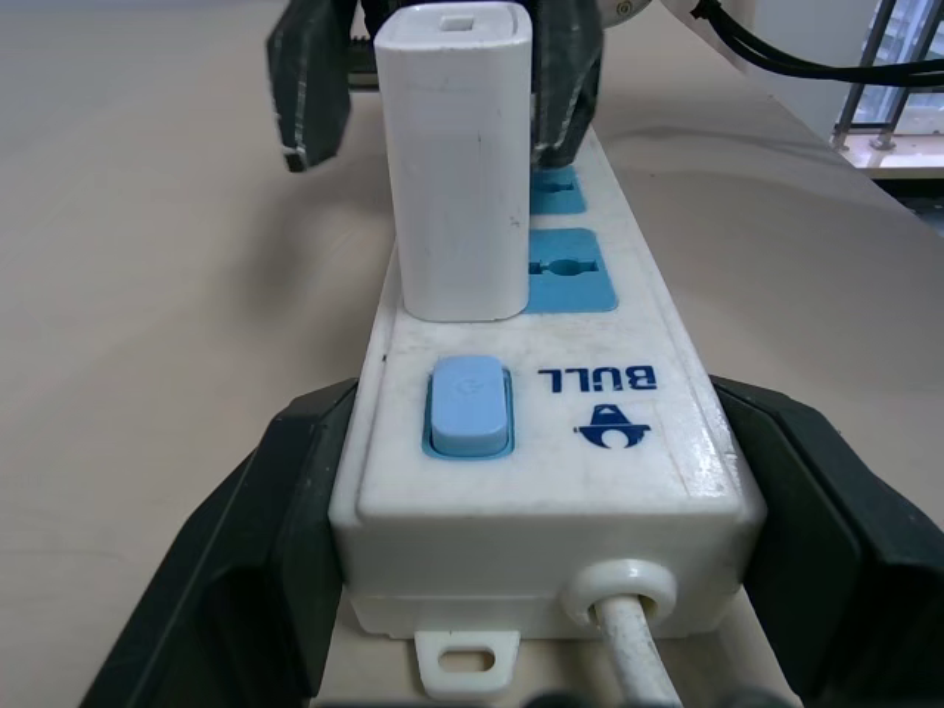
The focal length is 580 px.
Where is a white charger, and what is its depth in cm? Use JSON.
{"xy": [455, 164], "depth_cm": 8.5}
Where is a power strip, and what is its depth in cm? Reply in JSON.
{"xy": [665, 472], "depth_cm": 7.6}
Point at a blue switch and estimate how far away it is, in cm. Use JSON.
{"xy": [469, 410], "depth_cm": 8.1}
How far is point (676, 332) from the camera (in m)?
0.098
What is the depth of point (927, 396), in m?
0.134
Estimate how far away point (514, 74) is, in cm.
7.9
